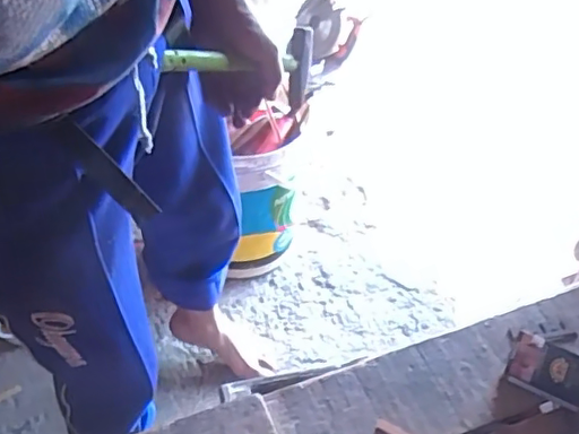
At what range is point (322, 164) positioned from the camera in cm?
175.4

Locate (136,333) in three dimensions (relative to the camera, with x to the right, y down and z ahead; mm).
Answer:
(-176, 135, 742)

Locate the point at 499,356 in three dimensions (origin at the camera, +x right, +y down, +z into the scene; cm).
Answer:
(25.3, 16.8, 79.2)

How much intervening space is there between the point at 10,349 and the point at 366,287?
0.767 meters

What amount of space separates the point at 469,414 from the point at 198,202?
1.374 feet

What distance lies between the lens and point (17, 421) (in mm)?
1183

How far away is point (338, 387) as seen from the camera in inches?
29.83

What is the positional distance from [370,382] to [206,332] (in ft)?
1.694

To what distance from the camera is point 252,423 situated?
2.349ft

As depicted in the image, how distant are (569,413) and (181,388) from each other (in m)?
0.738

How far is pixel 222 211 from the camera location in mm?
881

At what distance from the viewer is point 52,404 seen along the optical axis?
1.202 meters

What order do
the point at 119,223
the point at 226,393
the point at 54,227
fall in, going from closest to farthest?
the point at 54,227 < the point at 119,223 < the point at 226,393

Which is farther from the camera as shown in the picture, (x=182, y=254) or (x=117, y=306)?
(x=182, y=254)

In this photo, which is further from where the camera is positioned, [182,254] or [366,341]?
[366,341]

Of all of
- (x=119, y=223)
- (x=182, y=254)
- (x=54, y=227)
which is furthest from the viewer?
(x=182, y=254)

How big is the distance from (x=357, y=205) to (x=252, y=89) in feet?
3.190

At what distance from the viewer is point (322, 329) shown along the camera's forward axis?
1385 millimetres

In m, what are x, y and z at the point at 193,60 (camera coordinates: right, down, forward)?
(-0.094, -0.154, 0.634)

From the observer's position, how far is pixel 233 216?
0.898 m

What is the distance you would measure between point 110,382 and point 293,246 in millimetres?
810

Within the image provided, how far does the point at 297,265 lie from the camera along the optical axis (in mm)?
1509

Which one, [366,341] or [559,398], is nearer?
[559,398]
